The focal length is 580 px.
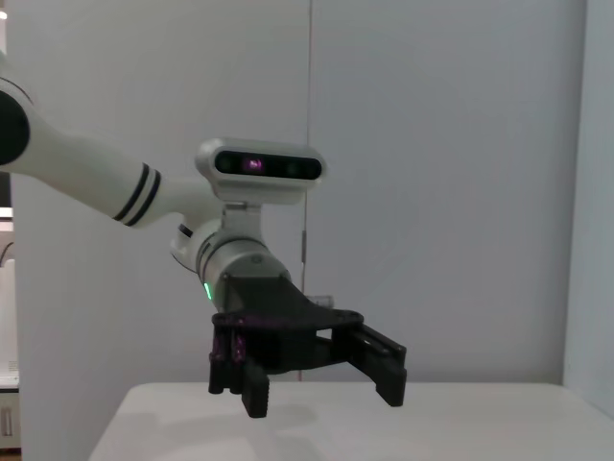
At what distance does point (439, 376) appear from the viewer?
2.612 ft

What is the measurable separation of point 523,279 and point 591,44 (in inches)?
12.17

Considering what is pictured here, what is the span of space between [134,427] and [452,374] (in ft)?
1.369

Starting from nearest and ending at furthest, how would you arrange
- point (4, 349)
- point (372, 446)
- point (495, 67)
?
point (372, 446), point (495, 67), point (4, 349)

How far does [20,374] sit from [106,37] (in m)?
0.421

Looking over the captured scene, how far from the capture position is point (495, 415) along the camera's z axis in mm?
695

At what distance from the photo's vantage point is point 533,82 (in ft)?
2.446

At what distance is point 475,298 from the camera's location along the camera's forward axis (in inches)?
30.80

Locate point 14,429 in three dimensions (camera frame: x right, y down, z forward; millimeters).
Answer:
(-857, 567, 1681)

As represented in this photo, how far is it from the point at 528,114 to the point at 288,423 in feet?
1.588

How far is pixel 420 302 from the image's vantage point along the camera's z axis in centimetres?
77.5

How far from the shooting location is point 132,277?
2.386 feet

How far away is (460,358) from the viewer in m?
0.794

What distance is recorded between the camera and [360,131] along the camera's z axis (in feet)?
2.391

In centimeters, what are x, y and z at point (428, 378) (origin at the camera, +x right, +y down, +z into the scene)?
(15.6, 20.0, 79.5)

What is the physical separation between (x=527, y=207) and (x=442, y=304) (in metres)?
0.169

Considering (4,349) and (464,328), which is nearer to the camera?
(464,328)

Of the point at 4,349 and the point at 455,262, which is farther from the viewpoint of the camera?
the point at 4,349

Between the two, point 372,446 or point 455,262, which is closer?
point 372,446

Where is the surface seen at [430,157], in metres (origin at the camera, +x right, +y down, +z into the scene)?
(0.150, -0.096, 0.744)

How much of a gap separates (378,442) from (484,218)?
0.321 meters

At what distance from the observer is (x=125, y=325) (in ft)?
2.410

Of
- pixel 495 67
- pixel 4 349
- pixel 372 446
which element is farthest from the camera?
pixel 4 349
